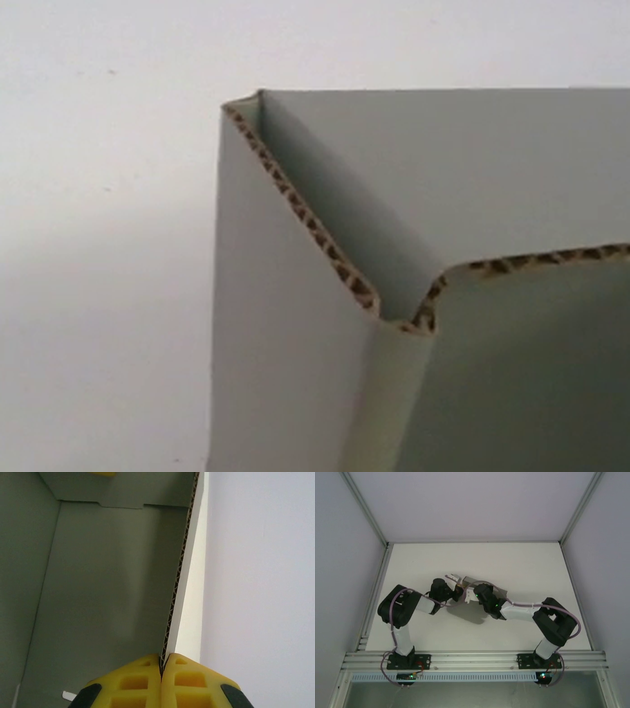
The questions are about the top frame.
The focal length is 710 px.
Question: how far away is the point at (324, 74) from the camera in this shot
Roughly is fine. Spell it out.
Answer: twenty-eight centimetres

Question: distance from camera to the point at (477, 51)? Roughly is fine. Spell it out.
Answer: thirty-three centimetres

Question: distance camera the point at (236, 87)
Roughly is fine. Spell it out.
Answer: twenty-six centimetres

Question: Please estimate how far the point at (298, 395) lies from the point at (477, 51). Roughly is fine. Spell it out.
Answer: twenty-nine centimetres

